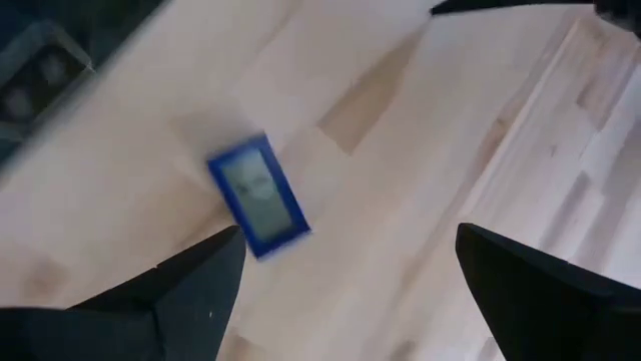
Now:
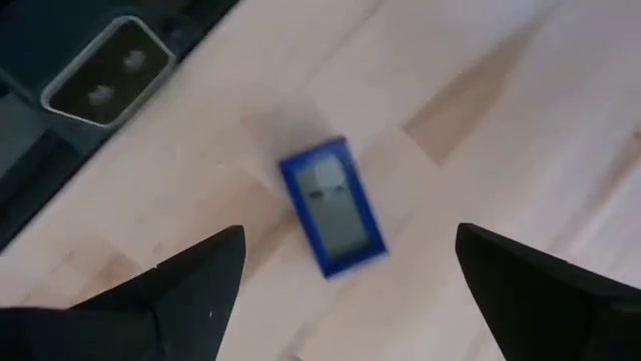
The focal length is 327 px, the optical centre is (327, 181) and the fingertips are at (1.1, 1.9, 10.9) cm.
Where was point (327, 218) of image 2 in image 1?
[256, 207]
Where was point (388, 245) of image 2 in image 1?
[310, 225]
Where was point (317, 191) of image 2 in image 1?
[245, 184]
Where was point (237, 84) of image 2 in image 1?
[162, 89]
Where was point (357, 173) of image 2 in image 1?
[279, 167]
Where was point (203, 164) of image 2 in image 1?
[134, 166]
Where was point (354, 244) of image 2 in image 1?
[281, 228]
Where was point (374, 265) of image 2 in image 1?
[300, 244]
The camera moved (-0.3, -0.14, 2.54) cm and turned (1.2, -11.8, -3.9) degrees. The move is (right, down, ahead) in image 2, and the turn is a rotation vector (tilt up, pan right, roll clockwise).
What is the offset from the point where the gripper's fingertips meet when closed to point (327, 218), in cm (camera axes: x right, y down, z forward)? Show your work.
Same point in image 1: (256, 207)
Lens distortion: small
Without the rotation = (256, 207) rotated by (-1.2, 11.8, 3.9) degrees = (323, 211)
Disparity in y = 211 - 218 = -7 px, too small to triangulate
Depth ≈ 15.5 cm
Right of the camera = (x - centre x) × depth / focal length = (327 - 327) × 15.5 / 327 = 0.0 cm
Down from the camera = (y - centre y) × depth / focal length = (218 - 181) × 15.5 / 327 = 1.8 cm
Offset = (right, down, depth) - fingertips = (0.0, 1.8, 15.5) - (1.1, 1.9, 10.9) = (-1.1, -0.1, 4.6) cm
Would the fingertips close on that exact spot? no
